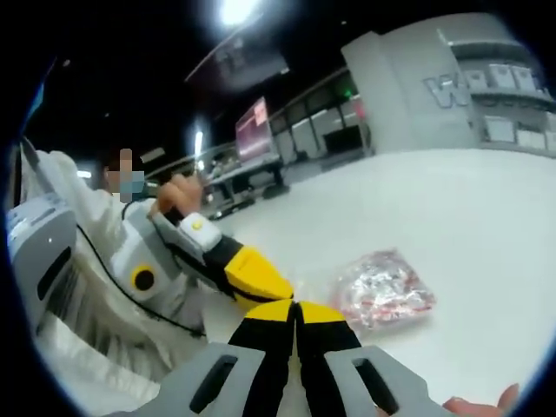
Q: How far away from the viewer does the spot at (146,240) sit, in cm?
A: 12.8 centimeters.
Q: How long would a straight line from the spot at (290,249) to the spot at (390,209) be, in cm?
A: 16.6 centimeters.
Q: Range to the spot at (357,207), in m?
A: 0.311 meters.
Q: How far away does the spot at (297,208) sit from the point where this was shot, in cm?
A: 41.2 centimeters.
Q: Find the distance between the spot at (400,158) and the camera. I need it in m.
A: 0.730 meters.
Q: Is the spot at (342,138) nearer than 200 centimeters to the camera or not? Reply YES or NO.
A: NO.
